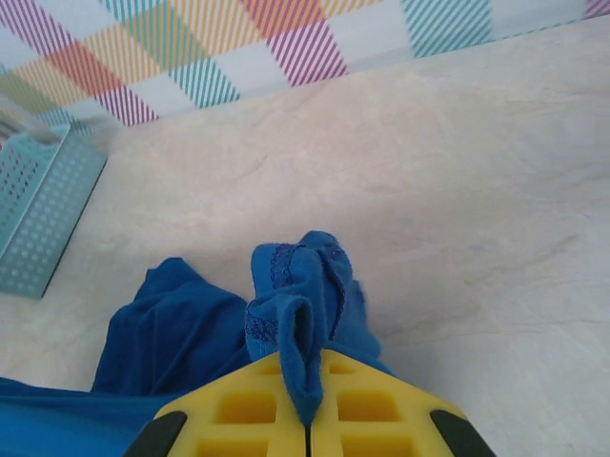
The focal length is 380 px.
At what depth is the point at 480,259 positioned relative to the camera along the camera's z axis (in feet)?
1.079

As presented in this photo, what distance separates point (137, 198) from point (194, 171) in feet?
0.367

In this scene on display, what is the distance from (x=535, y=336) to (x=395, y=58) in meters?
0.362

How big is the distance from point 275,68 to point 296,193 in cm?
19.9

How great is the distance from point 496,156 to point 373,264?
0.522 feet

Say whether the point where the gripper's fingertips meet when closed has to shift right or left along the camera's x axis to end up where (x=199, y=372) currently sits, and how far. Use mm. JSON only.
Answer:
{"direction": "left", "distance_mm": 96}

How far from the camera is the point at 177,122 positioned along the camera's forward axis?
629 millimetres

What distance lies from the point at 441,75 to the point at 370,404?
1.458ft

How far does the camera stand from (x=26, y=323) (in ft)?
1.891

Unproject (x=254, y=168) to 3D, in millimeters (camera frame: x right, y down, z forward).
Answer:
(-62, -83, 502)

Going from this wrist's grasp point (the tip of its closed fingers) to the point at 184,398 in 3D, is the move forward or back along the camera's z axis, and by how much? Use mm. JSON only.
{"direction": "back", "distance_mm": 25}

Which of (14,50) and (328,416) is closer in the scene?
(328,416)

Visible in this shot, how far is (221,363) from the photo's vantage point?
34.7cm

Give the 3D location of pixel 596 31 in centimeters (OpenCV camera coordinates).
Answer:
(29.5, -19.8, 37.2)

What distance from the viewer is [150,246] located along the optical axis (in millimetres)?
527

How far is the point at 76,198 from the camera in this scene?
62.3 cm

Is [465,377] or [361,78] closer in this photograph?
[465,377]

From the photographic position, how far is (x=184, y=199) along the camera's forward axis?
537 mm

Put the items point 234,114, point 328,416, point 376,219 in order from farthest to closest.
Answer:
point 234,114 → point 376,219 → point 328,416

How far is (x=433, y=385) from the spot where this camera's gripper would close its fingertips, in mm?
253

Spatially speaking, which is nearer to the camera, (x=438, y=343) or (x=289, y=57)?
(x=438, y=343)

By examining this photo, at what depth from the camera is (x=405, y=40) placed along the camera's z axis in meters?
0.452

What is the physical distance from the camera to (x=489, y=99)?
0.392 m

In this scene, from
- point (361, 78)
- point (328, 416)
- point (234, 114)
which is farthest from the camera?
point (234, 114)

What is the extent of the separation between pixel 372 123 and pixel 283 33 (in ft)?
0.533

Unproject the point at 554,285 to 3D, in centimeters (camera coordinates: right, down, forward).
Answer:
(20.3, 4.4, 29.6)

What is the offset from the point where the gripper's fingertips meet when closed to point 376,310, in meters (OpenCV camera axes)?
(0.070, 0.041, 0.257)
